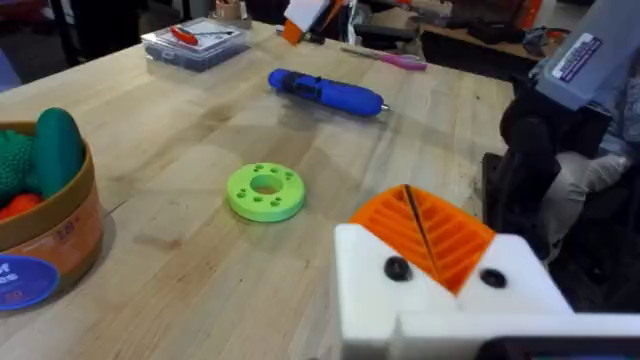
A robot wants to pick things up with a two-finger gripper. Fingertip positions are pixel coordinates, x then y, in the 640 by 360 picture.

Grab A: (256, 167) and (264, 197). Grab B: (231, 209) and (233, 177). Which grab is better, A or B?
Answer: A

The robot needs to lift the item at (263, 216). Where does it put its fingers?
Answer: [[216, 210], [266, 192]]

